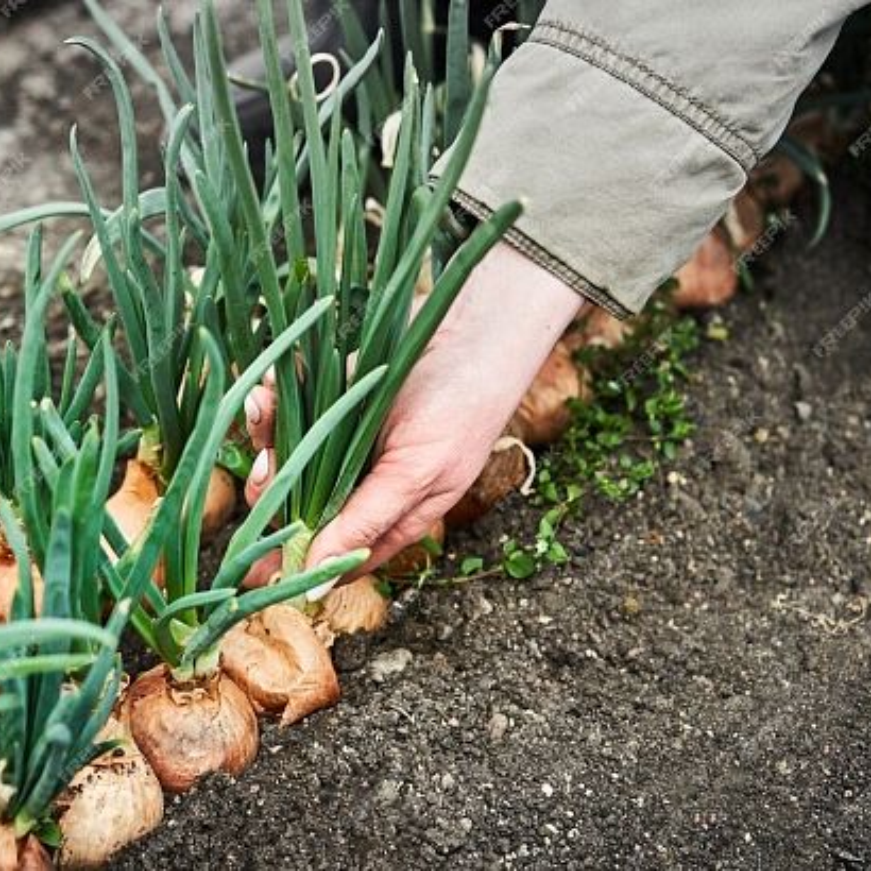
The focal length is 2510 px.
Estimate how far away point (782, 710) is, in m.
1.013
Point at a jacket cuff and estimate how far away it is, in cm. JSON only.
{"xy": [600, 166], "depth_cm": 95.9}
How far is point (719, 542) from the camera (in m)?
1.102
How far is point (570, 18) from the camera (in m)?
0.969
